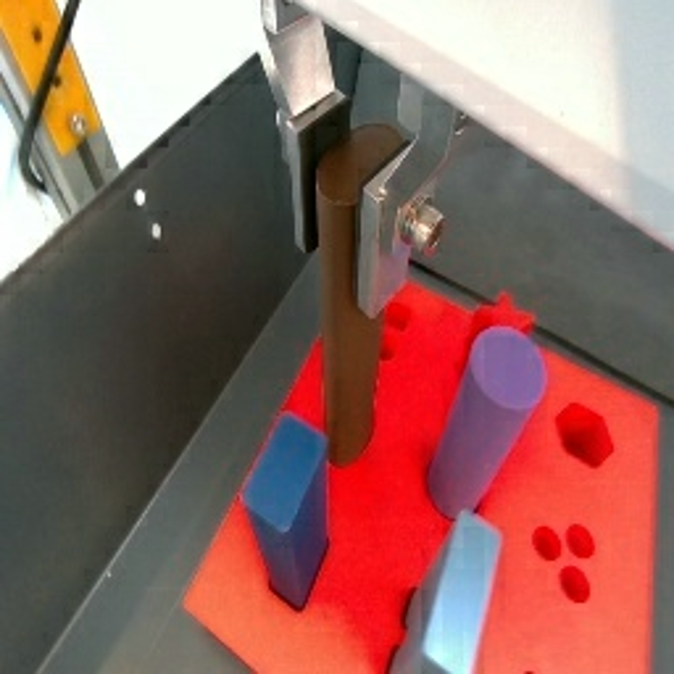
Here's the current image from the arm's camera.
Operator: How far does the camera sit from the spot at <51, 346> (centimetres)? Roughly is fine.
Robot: around 23 centimetres
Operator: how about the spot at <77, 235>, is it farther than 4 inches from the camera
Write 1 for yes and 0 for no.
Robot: 1
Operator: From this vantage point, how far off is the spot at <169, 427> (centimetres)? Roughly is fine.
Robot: around 30 centimetres
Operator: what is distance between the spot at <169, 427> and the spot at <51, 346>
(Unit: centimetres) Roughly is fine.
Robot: around 10 centimetres
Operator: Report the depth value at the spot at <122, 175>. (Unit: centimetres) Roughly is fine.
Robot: around 25 centimetres
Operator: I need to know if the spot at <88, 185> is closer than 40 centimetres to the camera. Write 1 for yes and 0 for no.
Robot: 1
